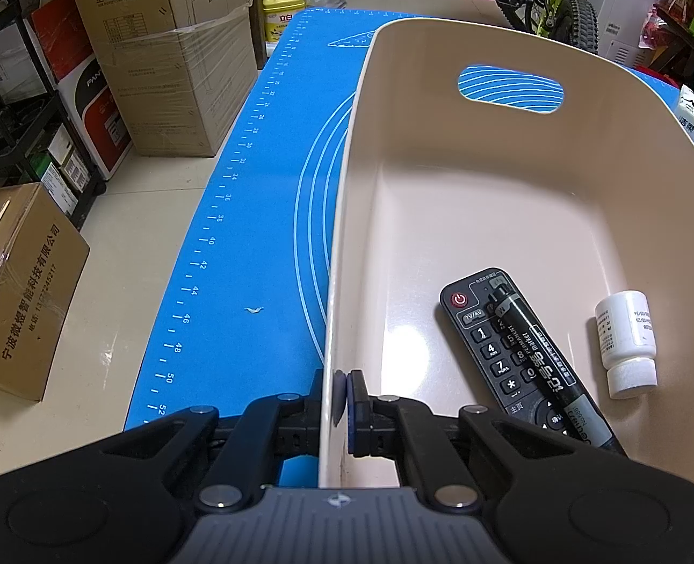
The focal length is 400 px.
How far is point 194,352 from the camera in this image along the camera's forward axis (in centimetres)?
22.5

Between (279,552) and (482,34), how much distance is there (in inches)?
10.83

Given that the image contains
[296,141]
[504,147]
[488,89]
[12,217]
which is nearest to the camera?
[504,147]

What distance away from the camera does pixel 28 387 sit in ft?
1.924

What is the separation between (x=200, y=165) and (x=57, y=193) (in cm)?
37.4

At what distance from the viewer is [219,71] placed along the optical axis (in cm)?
84.7

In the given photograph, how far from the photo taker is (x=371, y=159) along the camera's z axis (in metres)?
0.245

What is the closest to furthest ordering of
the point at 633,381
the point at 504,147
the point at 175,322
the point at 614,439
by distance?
the point at 614,439 < the point at 633,381 < the point at 175,322 < the point at 504,147

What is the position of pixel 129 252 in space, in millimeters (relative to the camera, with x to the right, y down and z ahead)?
(-490, -66, 809)

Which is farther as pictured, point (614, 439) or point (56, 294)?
point (56, 294)

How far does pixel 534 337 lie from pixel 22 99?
1.060m

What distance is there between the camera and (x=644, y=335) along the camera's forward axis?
7.45 inches

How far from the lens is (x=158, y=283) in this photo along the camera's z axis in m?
0.771

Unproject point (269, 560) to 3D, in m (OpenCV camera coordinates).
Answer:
(-0.010, 0.038, 0.044)

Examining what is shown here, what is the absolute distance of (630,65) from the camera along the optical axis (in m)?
1.065

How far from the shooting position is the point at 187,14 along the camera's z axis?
63.9 cm

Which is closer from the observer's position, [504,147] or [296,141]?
[504,147]

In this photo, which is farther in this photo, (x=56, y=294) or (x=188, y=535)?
(x=56, y=294)

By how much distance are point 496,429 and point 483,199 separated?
23.7cm

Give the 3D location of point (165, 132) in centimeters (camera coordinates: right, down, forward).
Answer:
(-45.5, -37.6, 88.8)

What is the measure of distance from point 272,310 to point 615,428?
22.7 centimetres

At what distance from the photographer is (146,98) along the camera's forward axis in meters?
0.791

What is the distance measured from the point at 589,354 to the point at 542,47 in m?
0.204
